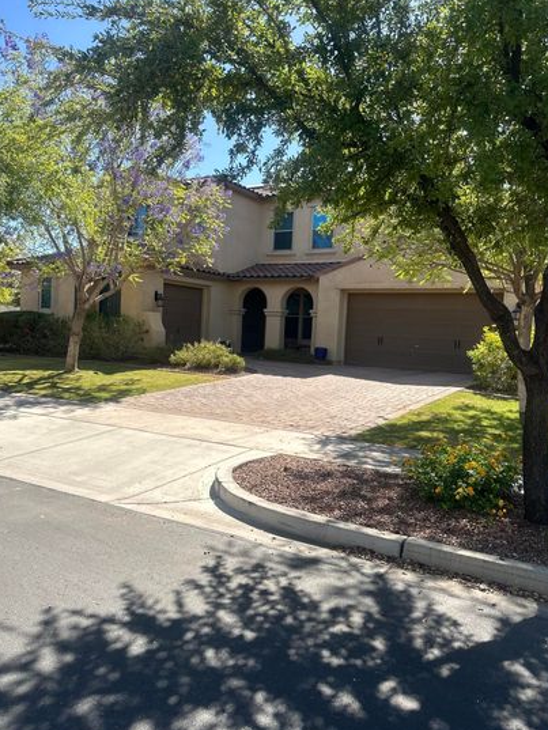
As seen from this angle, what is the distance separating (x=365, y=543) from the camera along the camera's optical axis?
17.0 feet

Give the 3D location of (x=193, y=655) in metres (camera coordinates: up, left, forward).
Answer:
(-1.63, 0.45, 3.39)

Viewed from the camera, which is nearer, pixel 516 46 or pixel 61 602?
pixel 61 602

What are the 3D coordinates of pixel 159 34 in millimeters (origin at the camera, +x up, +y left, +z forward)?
(2935, 1015, 5280)

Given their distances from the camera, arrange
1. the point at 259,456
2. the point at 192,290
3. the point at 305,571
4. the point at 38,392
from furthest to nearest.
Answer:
1. the point at 192,290
2. the point at 38,392
3. the point at 259,456
4. the point at 305,571

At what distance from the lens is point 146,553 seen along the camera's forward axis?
4818 millimetres

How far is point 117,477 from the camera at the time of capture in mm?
7006

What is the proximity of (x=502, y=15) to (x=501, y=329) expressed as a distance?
2603 mm

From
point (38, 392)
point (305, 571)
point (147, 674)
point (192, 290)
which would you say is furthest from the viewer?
point (192, 290)

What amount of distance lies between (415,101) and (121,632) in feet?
15.4

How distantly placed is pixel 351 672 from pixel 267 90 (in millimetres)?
4794

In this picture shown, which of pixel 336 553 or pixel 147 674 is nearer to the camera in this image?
pixel 147 674

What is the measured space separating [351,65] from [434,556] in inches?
167

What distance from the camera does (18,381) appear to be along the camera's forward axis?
1442cm

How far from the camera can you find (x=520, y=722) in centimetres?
298

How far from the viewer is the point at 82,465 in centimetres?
748

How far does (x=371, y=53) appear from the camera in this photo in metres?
5.24

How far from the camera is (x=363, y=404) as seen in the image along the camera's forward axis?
12899mm

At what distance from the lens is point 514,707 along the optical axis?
122 inches

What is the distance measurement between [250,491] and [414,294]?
15599 millimetres

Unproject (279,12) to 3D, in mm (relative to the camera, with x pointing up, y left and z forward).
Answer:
(3353, -51, 5690)

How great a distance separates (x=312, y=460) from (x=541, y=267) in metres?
5.86
